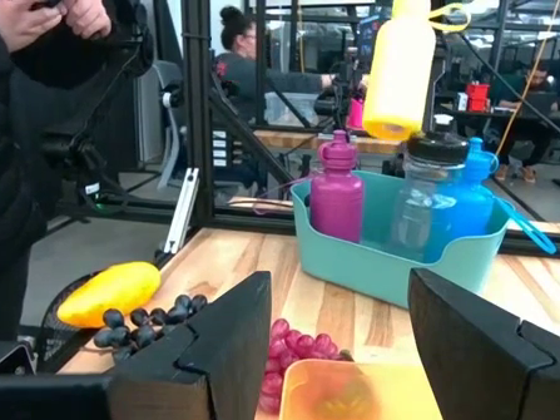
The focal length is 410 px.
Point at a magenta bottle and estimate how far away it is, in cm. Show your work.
Position in the image: (338, 187)
Edge pixels: (334, 236), (341, 131)
Span in the image = sqrt((341 - 334)**2 + (236 - 131)**2) = 105 px
Physical span ~ 13.8 cm
Depth = focal length * physical span / span in the image = 410 * 13.8 / 105 = 53.9 cm
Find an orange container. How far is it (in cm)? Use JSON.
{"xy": [357, 406], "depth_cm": 31.8}
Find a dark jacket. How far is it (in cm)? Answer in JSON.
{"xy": [234, 68], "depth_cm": 183.2}
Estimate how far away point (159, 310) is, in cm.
40.8
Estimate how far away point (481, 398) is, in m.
0.071
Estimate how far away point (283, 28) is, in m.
3.178
